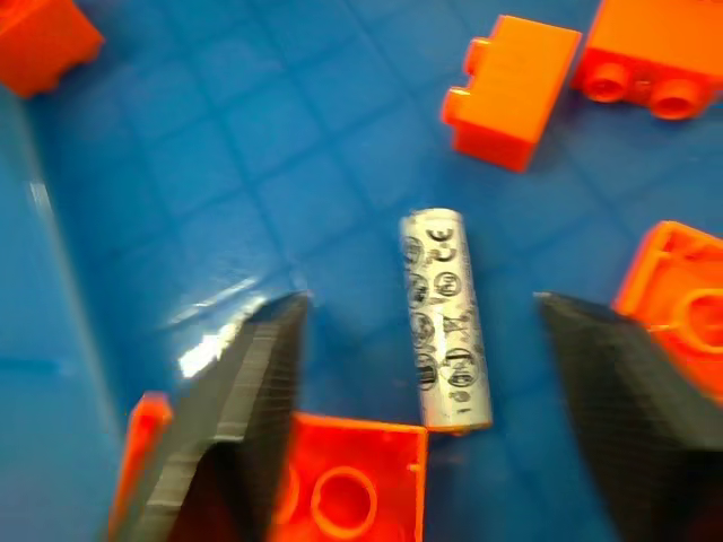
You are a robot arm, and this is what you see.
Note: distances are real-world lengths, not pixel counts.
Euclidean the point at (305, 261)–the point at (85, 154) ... 8.0 centimeters
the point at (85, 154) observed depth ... 13.9 centimeters
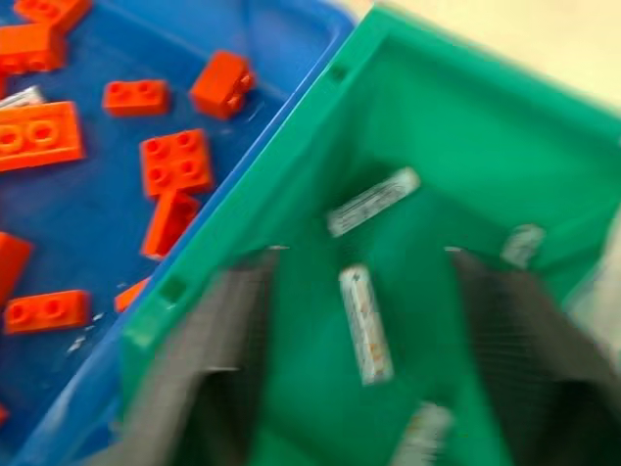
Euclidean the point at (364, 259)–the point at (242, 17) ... 13.9 centimeters
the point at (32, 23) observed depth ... 22.4 centimeters
